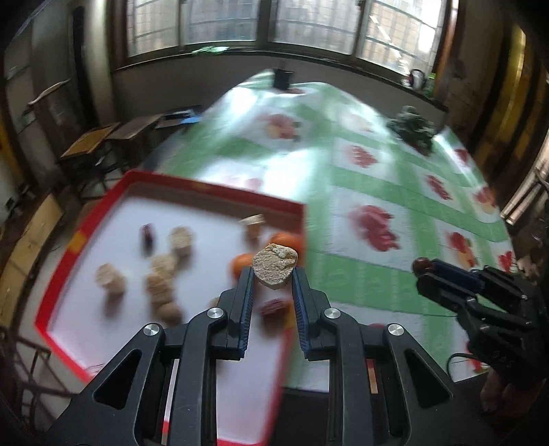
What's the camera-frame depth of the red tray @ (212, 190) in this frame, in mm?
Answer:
~262 mm
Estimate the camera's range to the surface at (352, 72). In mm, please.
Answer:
~1021 mm
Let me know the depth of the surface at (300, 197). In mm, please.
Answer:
~305 mm
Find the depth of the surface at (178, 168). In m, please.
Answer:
~0.309 m
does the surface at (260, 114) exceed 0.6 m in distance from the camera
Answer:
No
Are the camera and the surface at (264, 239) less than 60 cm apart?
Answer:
Yes
